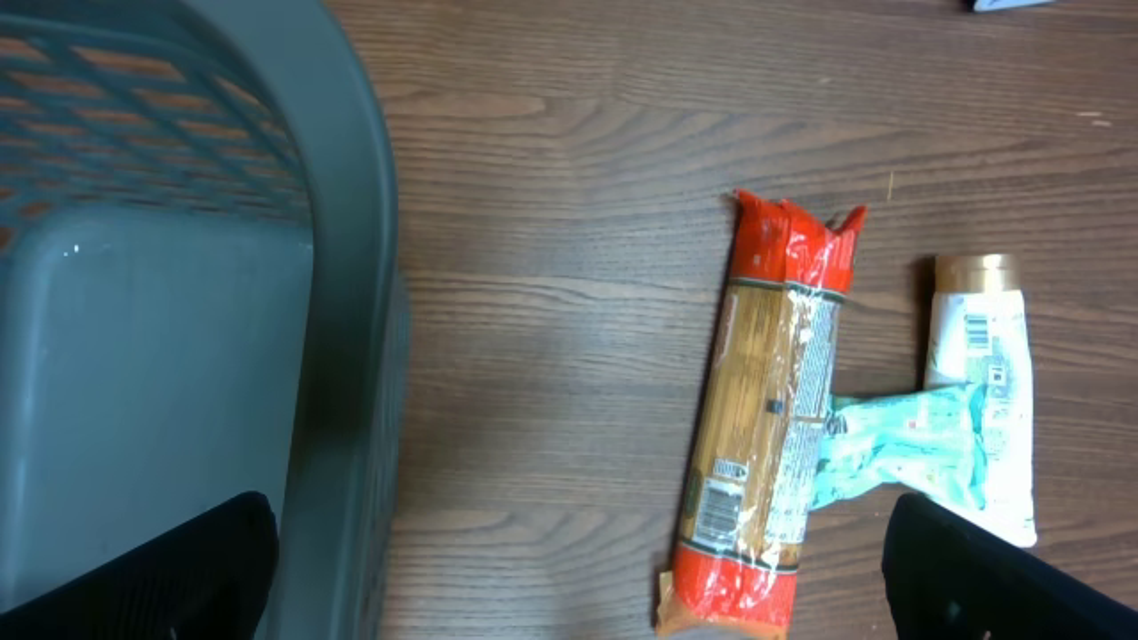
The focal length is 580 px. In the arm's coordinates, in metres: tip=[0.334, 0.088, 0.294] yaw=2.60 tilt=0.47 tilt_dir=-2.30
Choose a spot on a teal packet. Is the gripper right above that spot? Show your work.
Teal packet: at (902, 438)
Spot straight below the gripper: (527, 372)
Offset right in the picture ≈ 0.252 m
Offset up in the picture ≈ -0.041 m
Picture right, in the arm's axes = (cos(yaw), sin(yaw)) = (cos(2.60), sin(2.60)) = (-0.857, 0.516)
Picture up, in the arm's axes = (-sin(yaw), cos(yaw)) = (-0.516, -0.857)
Move = offset right × picture right + offset up × picture up = 0.252 × (-0.857, 0.516) + (-0.041) × (-0.516, -0.857) = (-0.195, 0.165) m
New position = tip + move = (0.334, 0.088) + (-0.195, 0.165) = (0.139, 0.253) m
Length of the move = √((-0.195)² + 0.165²) = 0.255 m
Lined up (within 0.02 m)? 0.255 ≥ 0.02, so no
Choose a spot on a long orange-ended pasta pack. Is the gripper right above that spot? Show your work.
Long orange-ended pasta pack: at (729, 584)
Spot straight below the gripper: (527, 372)
Offset right in the picture ≈ 0.133 m
Offset up in the picture ≈ -0.135 m
Picture right, in the arm's axes = (cos(yaw), sin(yaw)) = (cos(2.60), sin(2.60)) = (-0.857, 0.516)
Picture up, in the arm's axes = (-sin(yaw), cos(yaw)) = (-0.516, -0.857)
Move = offset right × picture right + offset up × picture up = 0.133 × (-0.857, 0.516) + (-0.135) × (-0.516, -0.857) = (-0.044, 0.184) m
New position = tip + move = (0.334, 0.088) + (-0.044, 0.184) = (0.290, 0.272) m
Length of the move = √((-0.044)² + 0.184²) = 0.189 m
Lined up (within 0.02 m)? 0.189 ≥ 0.02, so no
